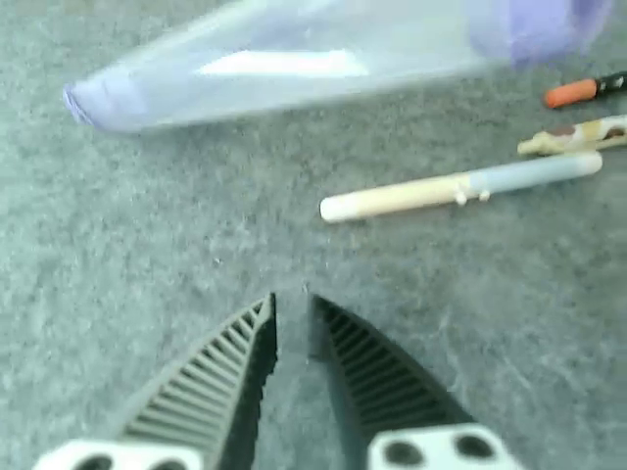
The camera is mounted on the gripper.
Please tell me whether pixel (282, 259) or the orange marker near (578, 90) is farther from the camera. the orange marker near (578, 90)
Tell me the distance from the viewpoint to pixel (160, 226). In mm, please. 190 mm
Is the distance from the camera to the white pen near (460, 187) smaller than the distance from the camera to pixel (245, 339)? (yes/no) no
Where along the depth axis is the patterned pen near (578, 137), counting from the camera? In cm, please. 20.5 cm
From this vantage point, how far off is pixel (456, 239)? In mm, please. 193 mm
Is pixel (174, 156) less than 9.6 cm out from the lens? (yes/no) no
